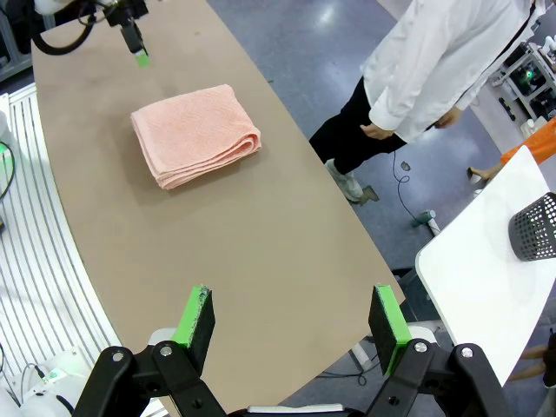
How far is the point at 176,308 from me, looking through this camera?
56.5 centimetres

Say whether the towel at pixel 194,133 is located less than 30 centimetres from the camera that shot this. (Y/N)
N

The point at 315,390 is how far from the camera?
143.0 centimetres

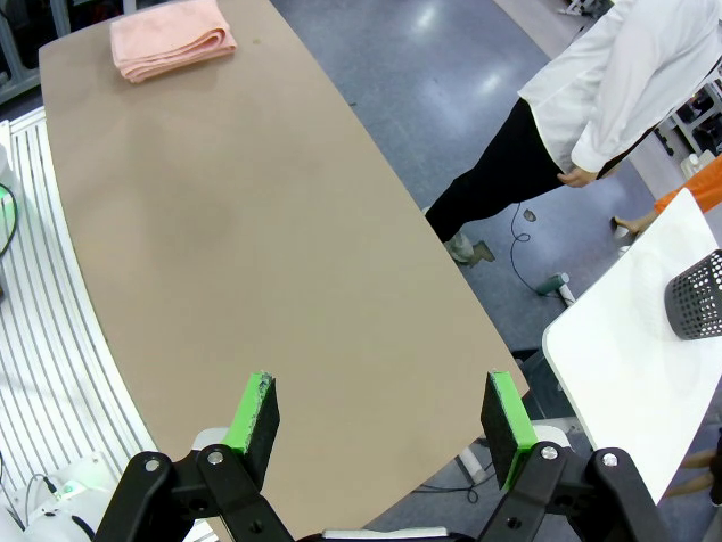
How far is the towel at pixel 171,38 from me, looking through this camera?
71.6 centimetres

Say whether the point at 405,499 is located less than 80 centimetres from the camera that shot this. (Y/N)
N

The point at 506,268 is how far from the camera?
191.2 centimetres

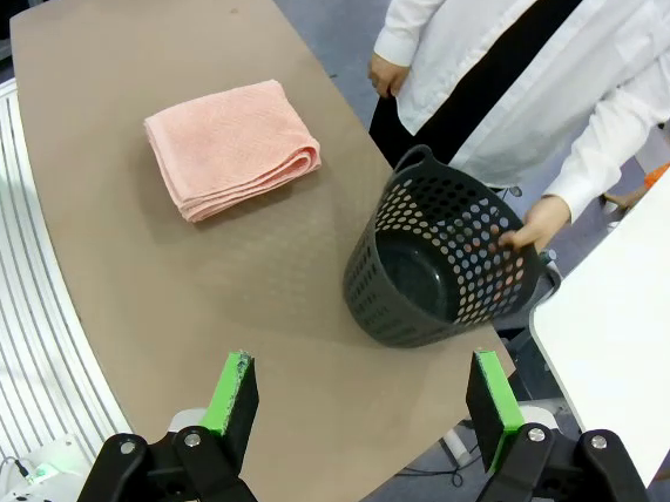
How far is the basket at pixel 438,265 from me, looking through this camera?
71.4 centimetres

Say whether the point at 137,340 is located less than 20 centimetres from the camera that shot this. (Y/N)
N

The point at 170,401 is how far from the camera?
54.5 centimetres

